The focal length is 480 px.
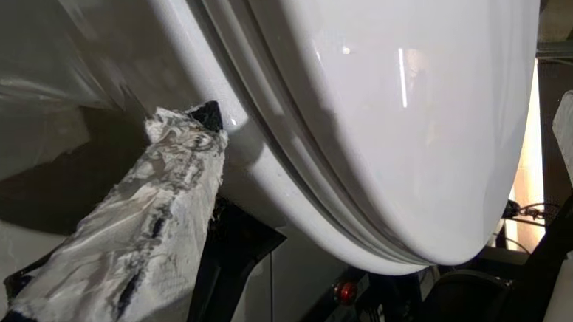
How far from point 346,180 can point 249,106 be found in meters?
0.05

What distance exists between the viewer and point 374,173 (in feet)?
0.69

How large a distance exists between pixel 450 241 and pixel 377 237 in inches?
2.35

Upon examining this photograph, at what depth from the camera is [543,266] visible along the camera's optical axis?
0.42m

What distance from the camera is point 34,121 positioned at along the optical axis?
0.56 m

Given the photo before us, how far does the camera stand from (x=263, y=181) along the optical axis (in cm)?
22.3

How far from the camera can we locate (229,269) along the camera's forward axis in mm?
462

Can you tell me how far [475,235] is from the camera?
0.31 m

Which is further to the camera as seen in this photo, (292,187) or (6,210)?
(6,210)

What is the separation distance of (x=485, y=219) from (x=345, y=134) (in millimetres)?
183

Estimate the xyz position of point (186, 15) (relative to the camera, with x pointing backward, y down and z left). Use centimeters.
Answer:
(-17.6, -5.2, 3.5)

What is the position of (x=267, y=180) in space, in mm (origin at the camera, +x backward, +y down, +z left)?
(-223, 8, 8)

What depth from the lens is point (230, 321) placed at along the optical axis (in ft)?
1.49

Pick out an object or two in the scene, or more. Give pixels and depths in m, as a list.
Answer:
- toilet bowl [184,50]: 0.184 m

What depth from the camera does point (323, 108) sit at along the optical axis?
18.8 centimetres

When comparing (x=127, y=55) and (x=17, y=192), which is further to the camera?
(x=17, y=192)

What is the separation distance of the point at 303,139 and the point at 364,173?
0.03 meters

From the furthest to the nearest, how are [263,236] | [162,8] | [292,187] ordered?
1. [263,236]
2. [292,187]
3. [162,8]
